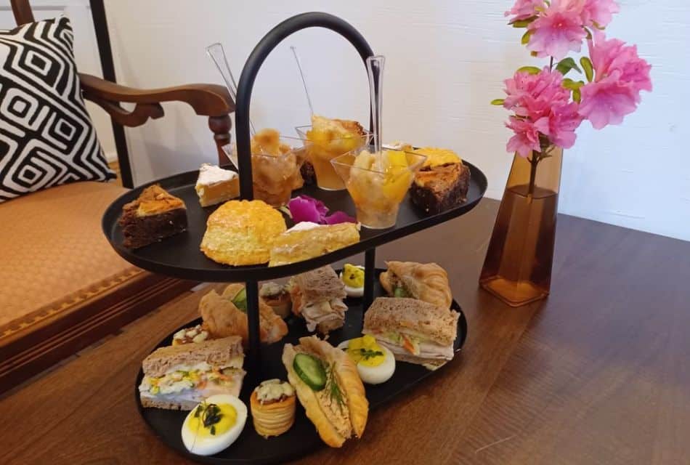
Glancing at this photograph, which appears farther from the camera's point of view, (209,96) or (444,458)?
(209,96)

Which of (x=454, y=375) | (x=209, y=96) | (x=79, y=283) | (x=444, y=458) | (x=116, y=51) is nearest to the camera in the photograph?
(x=444, y=458)

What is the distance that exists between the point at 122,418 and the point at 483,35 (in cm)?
104

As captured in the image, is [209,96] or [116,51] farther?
[116,51]

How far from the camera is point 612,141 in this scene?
1.07m

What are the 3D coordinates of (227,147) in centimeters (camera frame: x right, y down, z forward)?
(-16, -12, 67)

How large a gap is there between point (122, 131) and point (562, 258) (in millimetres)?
1800

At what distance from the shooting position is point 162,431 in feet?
1.84

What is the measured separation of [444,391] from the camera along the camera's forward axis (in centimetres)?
65

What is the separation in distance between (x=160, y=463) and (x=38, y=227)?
805mm

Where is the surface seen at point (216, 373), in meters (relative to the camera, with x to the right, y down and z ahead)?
(-0.16, 0.17, 0.60)

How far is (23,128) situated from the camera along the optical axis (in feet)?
4.03

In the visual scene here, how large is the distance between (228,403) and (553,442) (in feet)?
1.25

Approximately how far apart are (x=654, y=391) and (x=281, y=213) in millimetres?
546

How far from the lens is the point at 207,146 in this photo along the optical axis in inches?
71.9

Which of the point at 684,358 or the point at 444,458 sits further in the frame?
the point at 684,358

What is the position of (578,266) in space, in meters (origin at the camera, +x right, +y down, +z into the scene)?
(0.45, 0.07, 0.95)

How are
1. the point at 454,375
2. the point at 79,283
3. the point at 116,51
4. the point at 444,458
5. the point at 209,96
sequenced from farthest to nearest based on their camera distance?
the point at 116,51 → the point at 209,96 → the point at 79,283 → the point at 454,375 → the point at 444,458

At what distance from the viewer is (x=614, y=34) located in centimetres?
100

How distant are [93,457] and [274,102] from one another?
3.98 ft

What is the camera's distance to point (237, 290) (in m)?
0.79

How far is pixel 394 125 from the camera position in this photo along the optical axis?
4.40 feet

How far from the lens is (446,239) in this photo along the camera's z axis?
1.07 m
